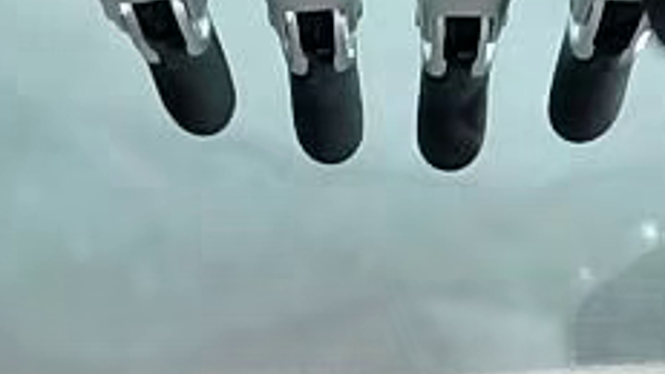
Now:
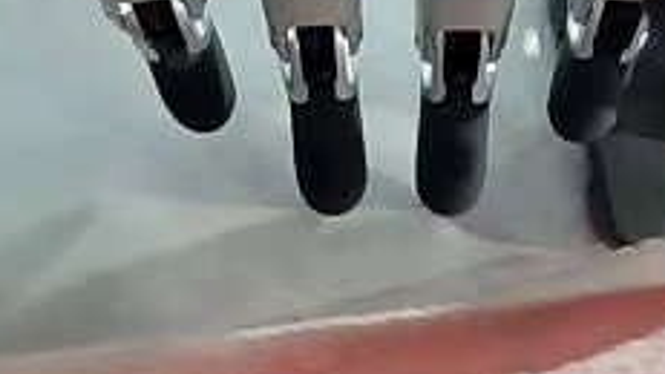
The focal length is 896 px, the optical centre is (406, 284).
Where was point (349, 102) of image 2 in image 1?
moved
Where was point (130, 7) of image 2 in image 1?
on the gripper
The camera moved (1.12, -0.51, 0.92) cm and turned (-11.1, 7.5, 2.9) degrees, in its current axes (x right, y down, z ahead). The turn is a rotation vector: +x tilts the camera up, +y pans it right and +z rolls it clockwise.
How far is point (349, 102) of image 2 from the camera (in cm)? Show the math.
Match in image 1: it moved, so can't triangulate
Depth by eye: about 16.4 cm
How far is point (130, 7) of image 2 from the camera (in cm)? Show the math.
Match in image 1: it moves with the camera, so can't triangulate
Depth by eye: about 15.1 cm
